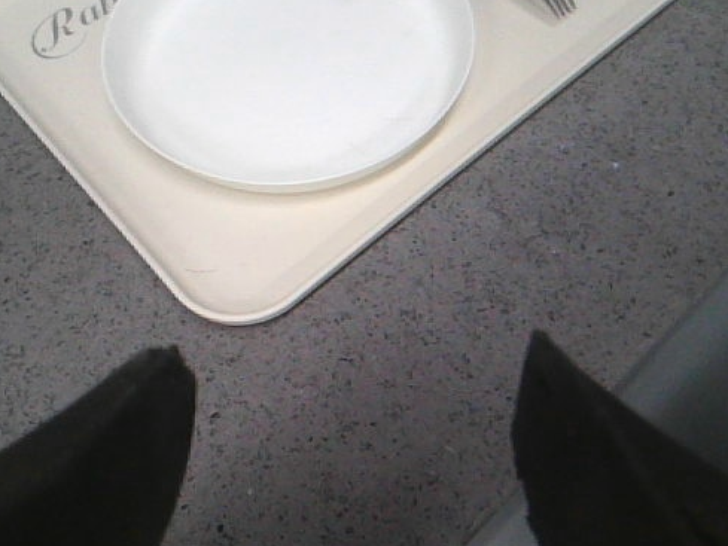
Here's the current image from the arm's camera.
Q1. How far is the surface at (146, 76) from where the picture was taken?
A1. 14.4 inches.

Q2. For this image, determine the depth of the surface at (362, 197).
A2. 13.2 inches.

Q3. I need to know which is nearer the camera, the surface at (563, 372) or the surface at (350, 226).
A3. The surface at (563, 372).

